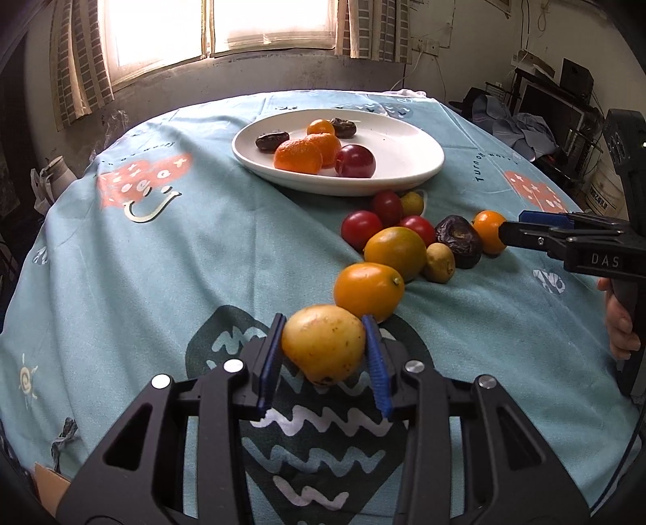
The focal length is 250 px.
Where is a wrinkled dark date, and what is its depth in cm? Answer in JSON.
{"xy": [460, 240], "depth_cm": 17.7}
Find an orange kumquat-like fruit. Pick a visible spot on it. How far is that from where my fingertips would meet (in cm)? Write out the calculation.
Where the fingertips would meet: pixel (322, 321), depth: about 13.1 cm
Orange kumquat-like fruit: pixel (368, 290), depth: about 12.9 cm
Forward = object depth - fingertip depth = 12.9 - 13.1 = -0.2 cm
Right of the fingertips: about 2.4 cm
Down from the fingertips: about -1.7 cm
Total distance = sqrt(forward^2 + right^2 + down^2) = sqrt((-0.2)^2 + 2.4^2 + (-1.7)^2) = 2.9 cm
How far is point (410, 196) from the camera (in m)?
0.21
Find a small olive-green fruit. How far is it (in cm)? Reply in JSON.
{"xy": [439, 263], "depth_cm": 16.0}
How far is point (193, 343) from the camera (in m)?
0.13
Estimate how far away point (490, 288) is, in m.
0.17
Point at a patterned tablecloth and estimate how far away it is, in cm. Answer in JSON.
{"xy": [161, 263], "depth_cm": 16.8}
